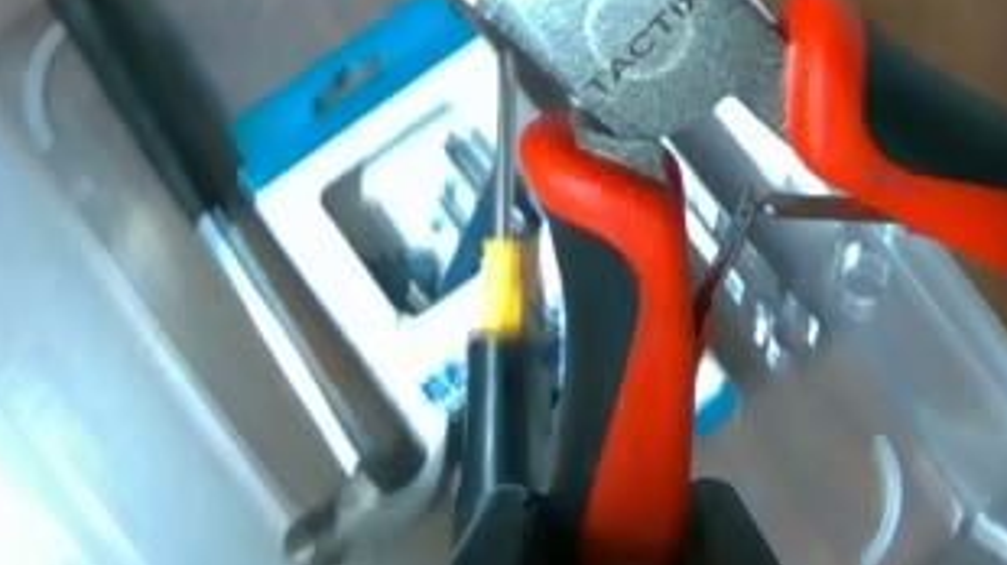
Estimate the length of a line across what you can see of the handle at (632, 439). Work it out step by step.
True size ≈ 1.1 cm
Endpoints: (561, 445), (691, 435)
Size in the image = √((691 - 561)² + (445 - 435)²) = 130 px
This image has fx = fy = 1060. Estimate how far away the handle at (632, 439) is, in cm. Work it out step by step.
Distance from the camera = focal length · true size / size in the image = 1060 · 1.1 / 130 = 9.0 cm
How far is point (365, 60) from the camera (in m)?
0.303
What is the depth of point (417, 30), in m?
0.303
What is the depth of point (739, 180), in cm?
30.4
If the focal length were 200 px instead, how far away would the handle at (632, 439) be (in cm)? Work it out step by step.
Distance from the camera = focal length · true size / size in the image = 200 · 1.1 / 130 = 1.7 cm
